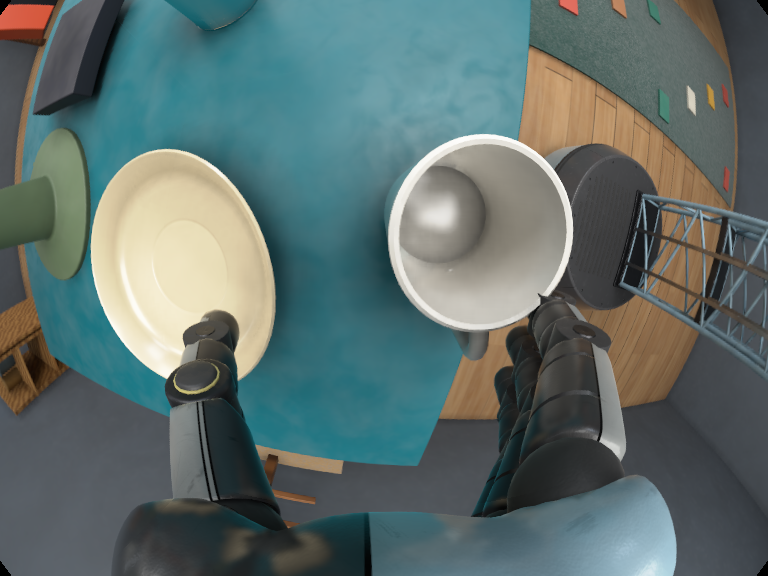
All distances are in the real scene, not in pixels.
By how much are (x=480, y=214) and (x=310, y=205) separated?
0.13m

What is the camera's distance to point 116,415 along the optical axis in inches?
30.04

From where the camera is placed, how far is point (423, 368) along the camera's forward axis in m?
0.26

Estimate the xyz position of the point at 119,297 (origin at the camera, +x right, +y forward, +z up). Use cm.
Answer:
(-25.7, 19.1, -0.9)

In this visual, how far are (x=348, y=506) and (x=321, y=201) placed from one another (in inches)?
39.66

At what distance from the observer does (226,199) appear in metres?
0.18

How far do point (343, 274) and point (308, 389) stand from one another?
0.408ft

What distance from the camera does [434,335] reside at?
24.4cm

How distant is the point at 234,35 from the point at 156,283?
0.769 feet

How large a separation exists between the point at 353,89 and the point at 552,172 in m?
0.15

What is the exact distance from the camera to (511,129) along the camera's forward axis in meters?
0.18

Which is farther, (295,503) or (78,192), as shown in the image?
(295,503)

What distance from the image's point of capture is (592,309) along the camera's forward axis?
31.78 inches

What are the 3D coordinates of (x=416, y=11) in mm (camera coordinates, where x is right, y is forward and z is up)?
(26, 148, 220)

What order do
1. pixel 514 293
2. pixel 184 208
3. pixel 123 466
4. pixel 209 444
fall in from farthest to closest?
pixel 123 466
pixel 184 208
pixel 514 293
pixel 209 444

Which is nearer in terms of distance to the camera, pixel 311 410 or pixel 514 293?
pixel 514 293

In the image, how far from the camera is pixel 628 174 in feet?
2.04

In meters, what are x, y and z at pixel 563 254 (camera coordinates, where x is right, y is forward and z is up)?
(0.083, 0.113, 0.016)

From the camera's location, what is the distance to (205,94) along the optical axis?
0.16 meters

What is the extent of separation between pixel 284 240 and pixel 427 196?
0.11 m

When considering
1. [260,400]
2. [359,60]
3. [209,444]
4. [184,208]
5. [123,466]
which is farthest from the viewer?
[123,466]

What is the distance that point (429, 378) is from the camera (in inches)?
10.24

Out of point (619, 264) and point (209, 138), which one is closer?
point (209, 138)
